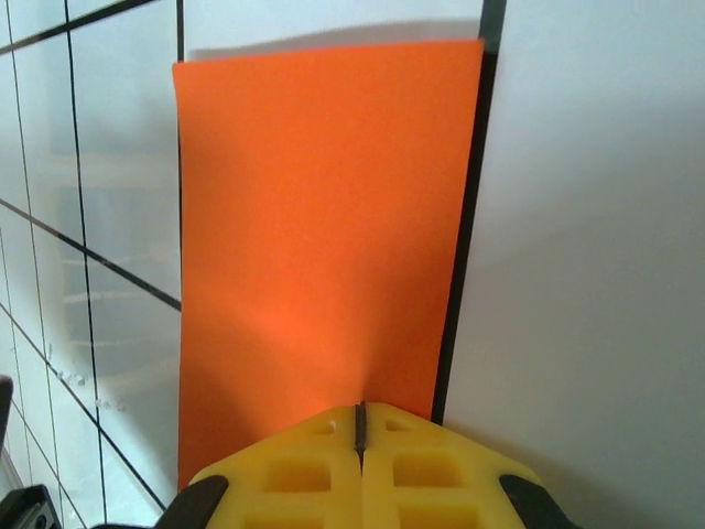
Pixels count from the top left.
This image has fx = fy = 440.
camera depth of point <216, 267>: 5.0 inches
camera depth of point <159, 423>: 7.1 inches
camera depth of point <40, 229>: 10.4 inches
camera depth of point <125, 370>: 7.8 inches
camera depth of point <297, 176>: 3.9 inches
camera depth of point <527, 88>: 2.6 inches
